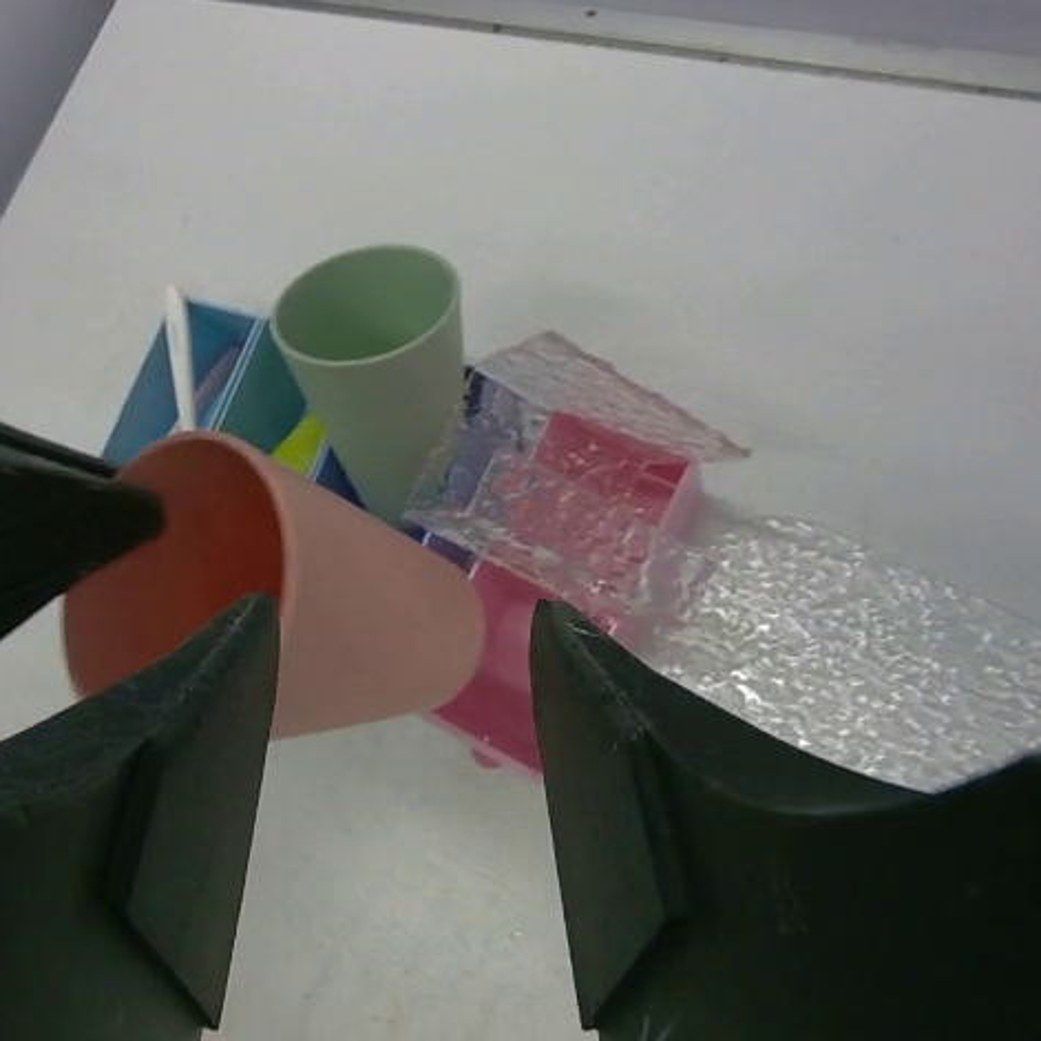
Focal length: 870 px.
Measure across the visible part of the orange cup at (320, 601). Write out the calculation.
Physical size: about 13.3 cm
Edges: (120, 557), (483, 638)
Apparent size = sqrt((483 - 120)^2 + (638 - 557)^2) = 372 px
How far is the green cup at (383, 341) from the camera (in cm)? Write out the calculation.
Physical size: about 10.4 cm
Edges: (338, 254), (435, 442)
Apparent size = sqrt((435 - 338)^2 + (442 - 254)^2) = 212 px
Depth = focal length * physical size / apparent size = 870 * 10.4 / 212 = 42.7 cm
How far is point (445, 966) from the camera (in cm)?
44.4
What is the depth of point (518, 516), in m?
0.43
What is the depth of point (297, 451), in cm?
48.7
